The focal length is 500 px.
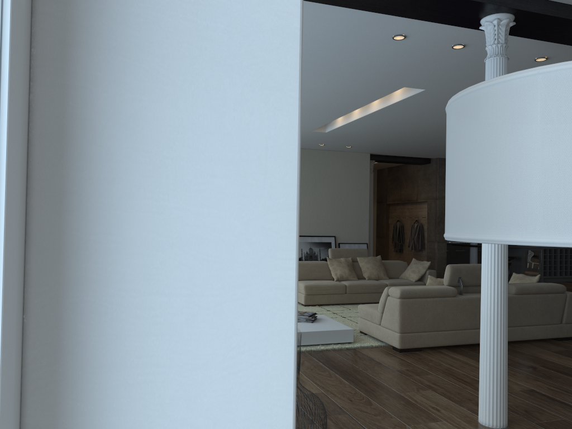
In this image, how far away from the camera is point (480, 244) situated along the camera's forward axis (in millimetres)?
12559

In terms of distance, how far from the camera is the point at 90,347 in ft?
1.89

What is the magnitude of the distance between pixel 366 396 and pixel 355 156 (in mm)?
7528

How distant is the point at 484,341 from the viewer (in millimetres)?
3507

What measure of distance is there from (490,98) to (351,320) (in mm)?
6231

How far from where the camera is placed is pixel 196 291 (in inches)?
24.2

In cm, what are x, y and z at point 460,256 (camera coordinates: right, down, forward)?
(509, 122, 1448)

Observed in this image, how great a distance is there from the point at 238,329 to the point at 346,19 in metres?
3.68

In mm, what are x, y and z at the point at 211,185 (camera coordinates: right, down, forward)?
(-93, -36, 623)

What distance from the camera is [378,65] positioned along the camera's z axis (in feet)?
16.3

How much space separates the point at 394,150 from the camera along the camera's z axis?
1062 centimetres

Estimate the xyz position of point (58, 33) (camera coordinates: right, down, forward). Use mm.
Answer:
(-262, -208, 569)

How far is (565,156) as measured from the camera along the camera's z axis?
0.98m

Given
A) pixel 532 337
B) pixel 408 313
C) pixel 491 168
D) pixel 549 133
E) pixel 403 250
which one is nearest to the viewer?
pixel 549 133

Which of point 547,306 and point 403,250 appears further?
point 403,250

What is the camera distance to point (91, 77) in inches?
22.8

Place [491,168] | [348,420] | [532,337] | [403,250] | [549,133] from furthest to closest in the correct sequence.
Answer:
[403,250] → [532,337] → [348,420] → [491,168] → [549,133]

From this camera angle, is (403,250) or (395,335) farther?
(403,250)

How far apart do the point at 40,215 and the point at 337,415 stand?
345cm

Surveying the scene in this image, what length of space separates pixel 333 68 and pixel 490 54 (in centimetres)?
186

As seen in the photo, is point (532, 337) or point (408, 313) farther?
point (532, 337)

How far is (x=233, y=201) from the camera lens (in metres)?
0.63

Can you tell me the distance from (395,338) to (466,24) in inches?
130
